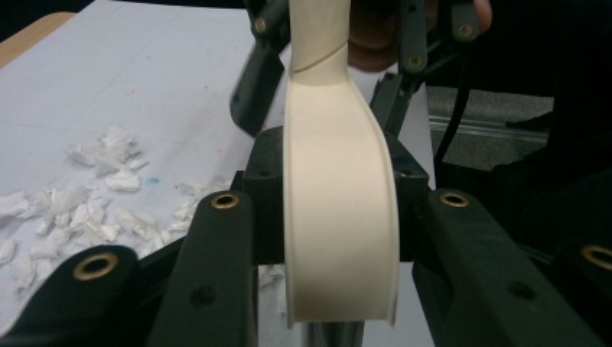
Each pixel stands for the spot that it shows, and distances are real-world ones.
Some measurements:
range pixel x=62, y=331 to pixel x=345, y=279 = 5.6 cm
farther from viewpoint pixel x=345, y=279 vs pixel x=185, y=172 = pixel x=185, y=172
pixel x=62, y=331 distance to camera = 4.8 cm
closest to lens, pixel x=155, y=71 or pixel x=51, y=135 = pixel x=51, y=135
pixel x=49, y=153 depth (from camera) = 28.1 cm
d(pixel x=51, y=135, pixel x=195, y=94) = 14.0 cm
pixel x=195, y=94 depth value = 33.3 cm
